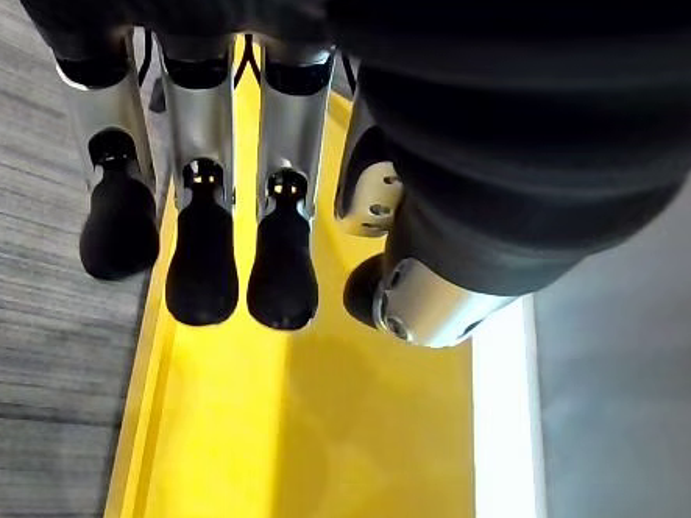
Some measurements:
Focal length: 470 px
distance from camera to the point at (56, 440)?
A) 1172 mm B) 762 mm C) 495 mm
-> C)
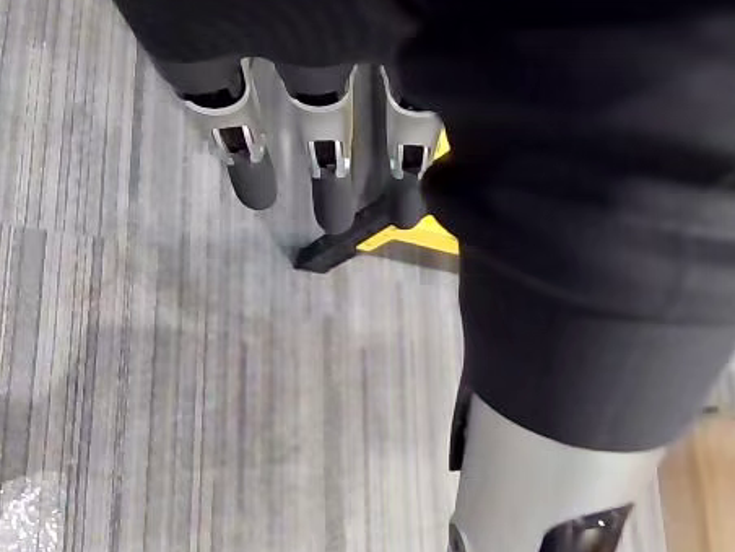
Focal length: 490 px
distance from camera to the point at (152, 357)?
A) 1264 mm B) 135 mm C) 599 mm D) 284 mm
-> C)
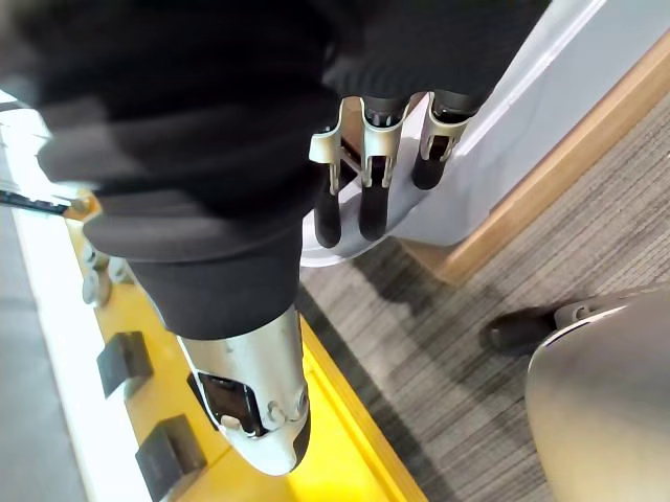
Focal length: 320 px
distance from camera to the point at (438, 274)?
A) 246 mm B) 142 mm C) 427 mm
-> C)
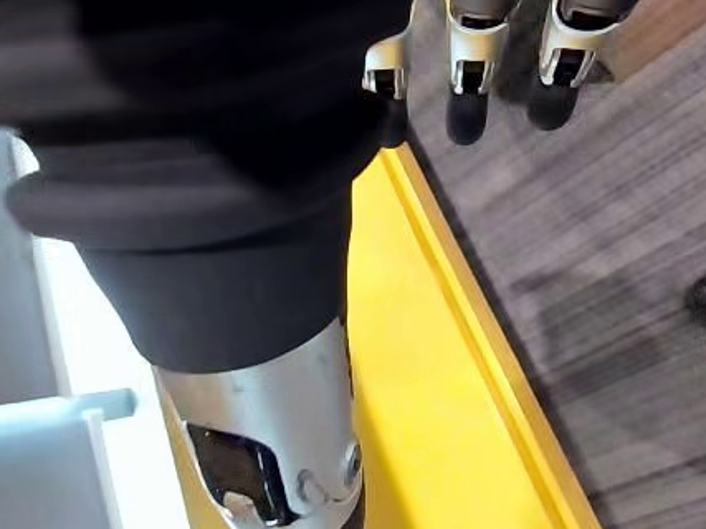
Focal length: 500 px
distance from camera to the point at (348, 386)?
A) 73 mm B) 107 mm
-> A)
